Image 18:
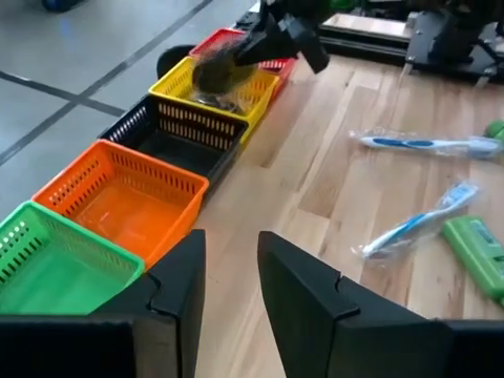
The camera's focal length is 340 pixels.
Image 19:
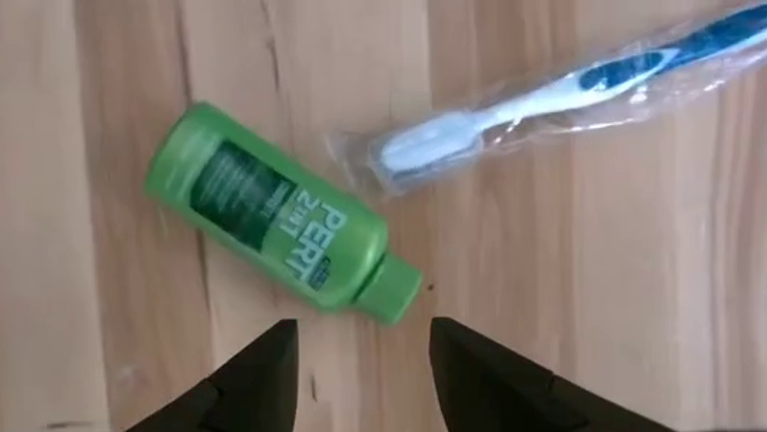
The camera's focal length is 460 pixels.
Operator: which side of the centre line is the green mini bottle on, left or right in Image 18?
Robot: right
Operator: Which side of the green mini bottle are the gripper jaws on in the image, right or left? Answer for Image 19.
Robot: right
